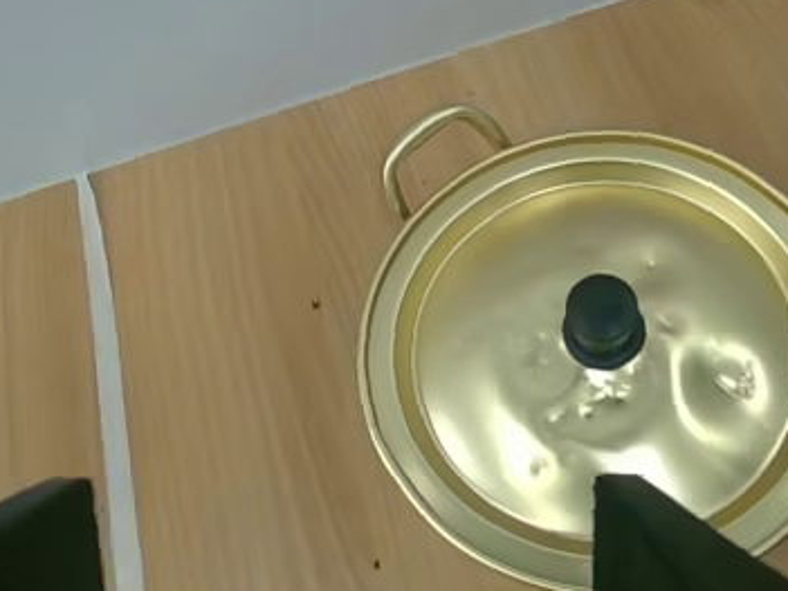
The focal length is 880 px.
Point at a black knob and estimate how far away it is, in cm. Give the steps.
Location: (605, 329)
Opposite edges: (564, 322), (643, 322)
Size in the image = 643 − 564 = 79 px
True size ≈ 2.5 cm
Distance from the camera = focal length × true size / size in the image = 880 × 2.5 / 79 = 27.8 cm
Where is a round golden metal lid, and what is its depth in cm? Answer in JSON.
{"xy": [732, 407], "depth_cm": 28.4}
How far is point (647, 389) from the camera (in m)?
0.289
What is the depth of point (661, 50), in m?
0.435
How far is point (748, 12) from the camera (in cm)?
43.6
